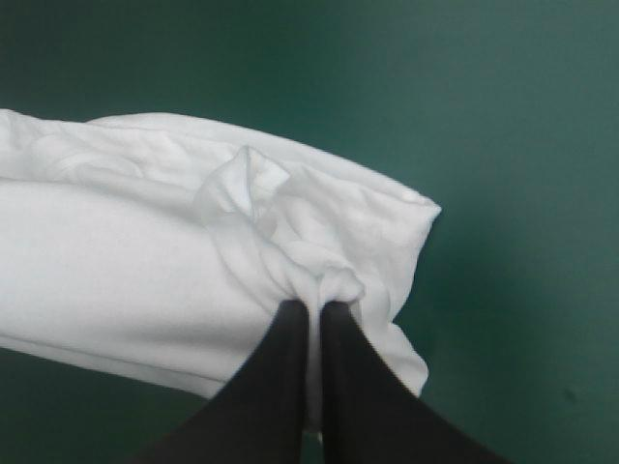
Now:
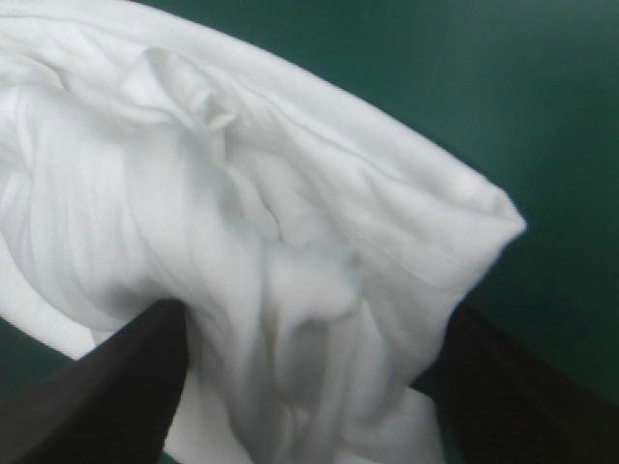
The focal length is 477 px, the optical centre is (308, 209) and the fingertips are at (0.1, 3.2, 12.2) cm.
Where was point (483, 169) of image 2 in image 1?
[416, 188]
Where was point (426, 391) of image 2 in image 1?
[400, 325]
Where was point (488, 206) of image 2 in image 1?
[422, 202]
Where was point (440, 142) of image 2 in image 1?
[395, 177]
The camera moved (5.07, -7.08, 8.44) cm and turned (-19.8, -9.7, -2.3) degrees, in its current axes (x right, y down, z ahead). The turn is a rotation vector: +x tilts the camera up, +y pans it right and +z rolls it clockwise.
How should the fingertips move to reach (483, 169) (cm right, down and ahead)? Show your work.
In image 1: (416, 188)
Lens distortion: small
With the camera's turn undone = (416, 188) rotated by (19.8, 9.7, 2.3) degrees = (523, 13)
Parallax in y = 13 − 169 = -156 px
Pixels from centre = 13 − 209 = -196 px
Depth = (focal length × move down − pixels from centre × move ahead) ÷ parallax = (477 × (-7.08) − (-196) × 8.44) ÷ (-156) = (-3377.16 − (-1654.24)) ÷ (-156) = -1722.92 ÷ (-156) = 11.0 cm
Right of the camera = (x − centre x) × depth ÷ focal length = (483 − 308) × 11.0 ÷ 477 = 4.0 cm
Down from the camera = (y − centre y) × depth ÷ focal length = (169 − 209) × 11.0 ÷ 477 = -0.9 cm
Offset = (right, down, depth) − fingertips = (4.0, -0.9, 11.0) − (0.1, 3.2, 12.2) = (3.9, -4.1, -1.2) cm
If I closed now, would that point be between the fingertips? no
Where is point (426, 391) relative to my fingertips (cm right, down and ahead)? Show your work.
In image 1: (400, 325)
Lens distortion: small
With the camera's turn undone = (400, 325) rotated by (19.8, 9.7, 2.3) degrees = (483, 164)
Parallax in y = 164 − 391 = -227 px
Pixels from centre = 164 − 209 = -45 px
Depth = (focal length × move down − pixels from centre × move ahead) ÷ parallax = (477 × (-7.08) − (-45) × 8.44) ÷ (-227) = (-3377.16 − (-379.8)) ÷ (-227) = -2997.36 ÷ (-227) = 13.2 cm
Right of the camera = (x − centre x) × depth ÷ focal length = (426 − 308) × 13.2 ÷ 477 = 3.3 cm
Down from the camera = (y − centre y) × depth ÷ focal length = (391 − 209) × 13.2 ÷ 477 = 5.0 cm
Offset = (right, down, depth) − fingertips = (3.3, 5.0, 13.2) − (0.1, 3.2, 12.2) = (3.2, 1.8, 1.0) cm
If I closed now, would that point be between the fingertips? no
